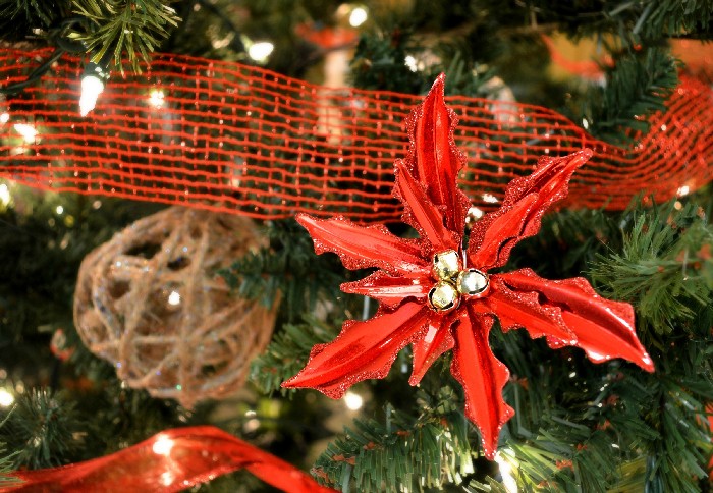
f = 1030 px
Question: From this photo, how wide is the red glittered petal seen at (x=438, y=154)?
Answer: The red glittered petal seen at (x=438, y=154): about 2.5 cm.

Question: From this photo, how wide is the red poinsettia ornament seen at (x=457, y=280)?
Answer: The red poinsettia ornament seen at (x=457, y=280): about 17.7 cm.

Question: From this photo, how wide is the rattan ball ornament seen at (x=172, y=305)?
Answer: The rattan ball ornament seen at (x=172, y=305): about 11.3 cm.

